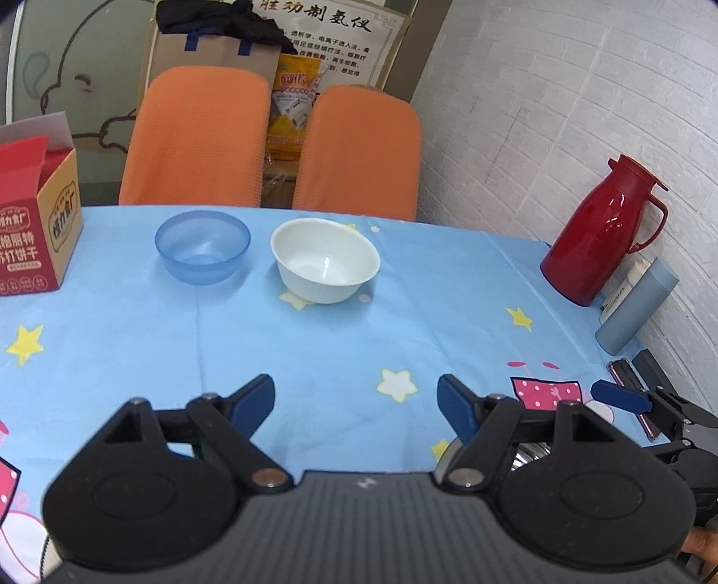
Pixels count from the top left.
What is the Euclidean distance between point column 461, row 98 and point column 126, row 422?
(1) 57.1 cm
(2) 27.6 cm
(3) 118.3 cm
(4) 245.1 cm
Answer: (3) 118.3 cm
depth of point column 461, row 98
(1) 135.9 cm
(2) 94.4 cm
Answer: (2) 94.4 cm
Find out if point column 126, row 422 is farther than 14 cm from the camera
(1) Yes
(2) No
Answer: (2) No
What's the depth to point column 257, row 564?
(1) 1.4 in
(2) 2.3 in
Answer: (1) 1.4 in
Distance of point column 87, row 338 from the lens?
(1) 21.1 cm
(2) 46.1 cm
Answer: (1) 21.1 cm
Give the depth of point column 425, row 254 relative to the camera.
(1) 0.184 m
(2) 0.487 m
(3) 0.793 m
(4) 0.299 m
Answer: (2) 0.487 m
